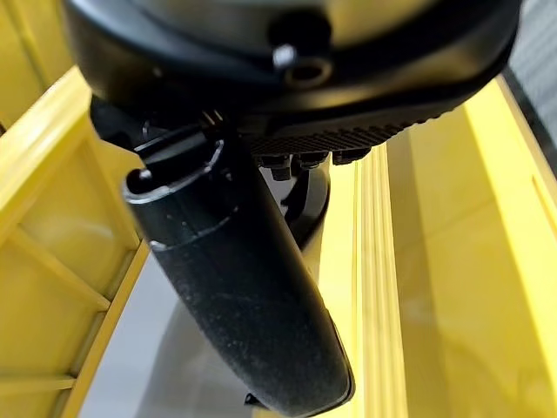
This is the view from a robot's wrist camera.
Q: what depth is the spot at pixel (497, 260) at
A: Seen from the camera, the spot at pixel (497, 260) lies at a depth of 0.552 metres.
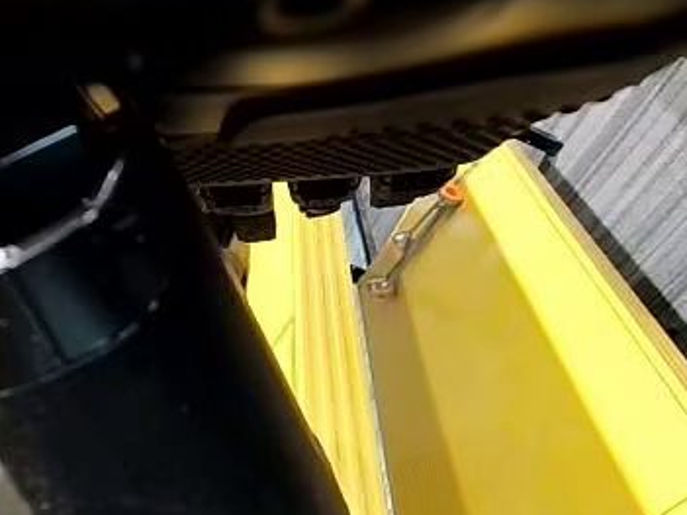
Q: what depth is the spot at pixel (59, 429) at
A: Seen from the camera, the spot at pixel (59, 429) lies at a depth of 0.056 metres.
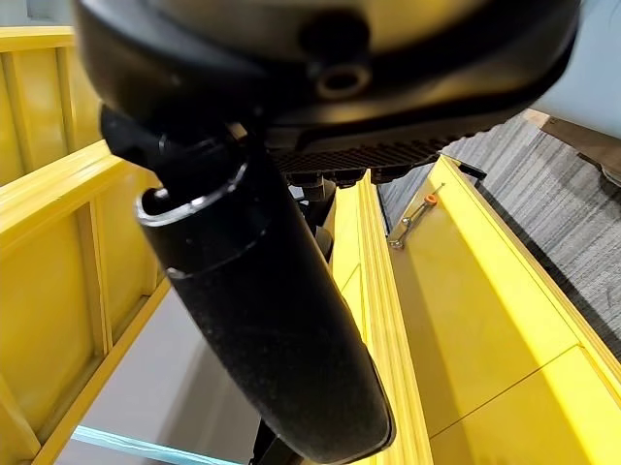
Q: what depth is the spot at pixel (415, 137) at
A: Seen from the camera, the spot at pixel (415, 137) lies at a depth of 0.061 metres.
